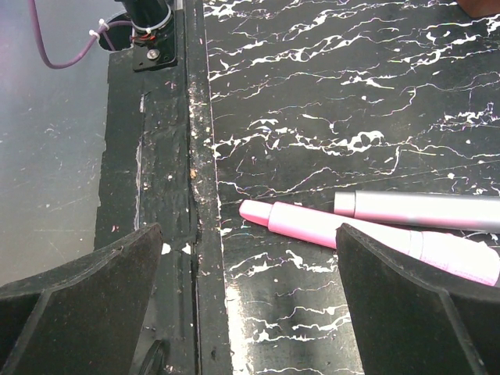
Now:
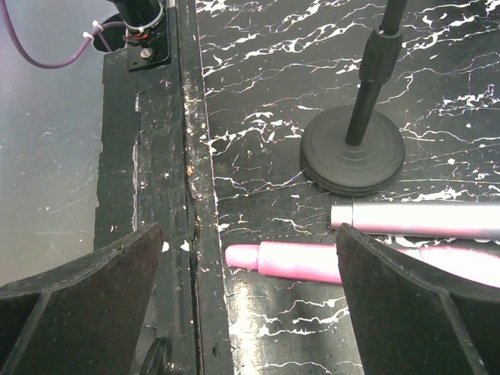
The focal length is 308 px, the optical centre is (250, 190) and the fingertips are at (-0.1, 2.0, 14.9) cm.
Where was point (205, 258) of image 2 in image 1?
[206, 261]
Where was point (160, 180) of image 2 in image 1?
[163, 181]
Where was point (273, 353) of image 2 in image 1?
[272, 358]
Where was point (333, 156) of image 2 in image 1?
[335, 165]
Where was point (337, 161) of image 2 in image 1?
[339, 170]
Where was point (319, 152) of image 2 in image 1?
[322, 161]
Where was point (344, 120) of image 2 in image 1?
[348, 131]
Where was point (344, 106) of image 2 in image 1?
[348, 117]
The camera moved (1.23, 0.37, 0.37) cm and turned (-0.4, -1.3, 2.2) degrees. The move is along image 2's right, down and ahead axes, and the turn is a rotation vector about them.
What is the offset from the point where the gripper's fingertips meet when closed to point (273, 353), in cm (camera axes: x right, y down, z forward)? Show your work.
In image 1: (272, 358)
Lens distortion: small, but the parallax is too slight for a reliable depth
Depth by eye: about 28.2 cm
Right of the camera: about 2.1 cm
Down from the camera: about 15.1 cm
Offset = (right, down, depth) - fingertips = (2.1, 15.1, 28.2) - (-0.1, 2.0, 14.9) = (2.2, 13.1, 13.3) cm
Between the fingers? no
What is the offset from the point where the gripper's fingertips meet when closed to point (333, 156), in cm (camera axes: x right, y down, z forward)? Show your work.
In image 1: (335, 165)
Lens distortion: small
Without the rotation = (335, 165) rotated by (0.4, 1.3, -2.2) degrees = (342, 159)
Shift in x = 342 - 333 = 9 px, too small to triangulate
Depth by eye: about 33.1 cm
Right of the camera = (x - centre x) * depth / focal length = (333 - 250) * 33.1 / 308 = 8.9 cm
Down from the camera = (y - centre y) * depth / focal length = (156 - 190) * 33.1 / 308 = -3.7 cm
Offset = (right, down, depth) - fingertips = (8.9, -3.7, 33.1) - (-0.1, 2.0, 14.9) = (9.0, -5.7, 18.2) cm
Between the fingers? no
